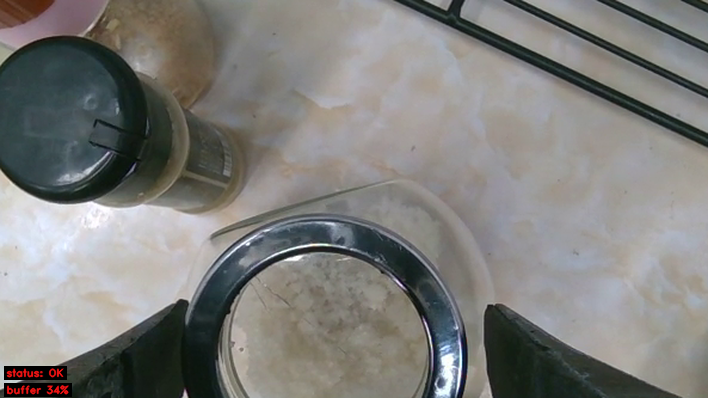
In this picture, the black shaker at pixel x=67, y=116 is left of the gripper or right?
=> left
